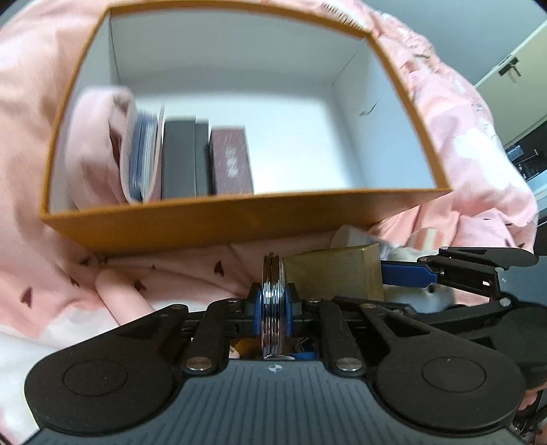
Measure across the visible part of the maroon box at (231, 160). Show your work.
Actual size ≈ 2.4 cm
Edges: (211, 163), (248, 158)
Apparent size = √((248 - 211)² + (163 - 158)²) = 37 px
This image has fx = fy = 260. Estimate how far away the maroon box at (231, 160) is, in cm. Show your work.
Depth = focal length × actual size / apparent size = 260 × 2.4 / 37 = 16.9 cm
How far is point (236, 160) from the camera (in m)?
0.157
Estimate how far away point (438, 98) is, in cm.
38.3
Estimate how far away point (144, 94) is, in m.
0.235
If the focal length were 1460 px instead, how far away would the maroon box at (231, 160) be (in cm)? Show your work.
Depth = focal length × actual size / apparent size = 1460 × 2.4 / 37 = 94.7 cm
